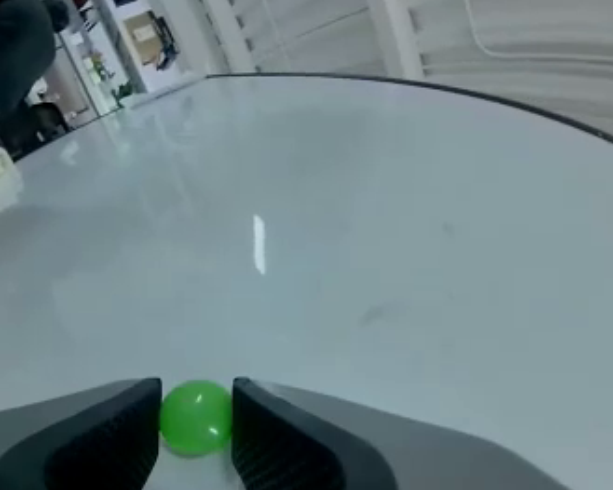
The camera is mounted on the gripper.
The scene depth at the green magnet at pixel <196, 416> is 9.2 centimeters.
The spot at <73, 351> sits 12.9 centimeters from the camera.
Looking through the camera, the spot at <196, 56> is about 254.6 centimeters away.
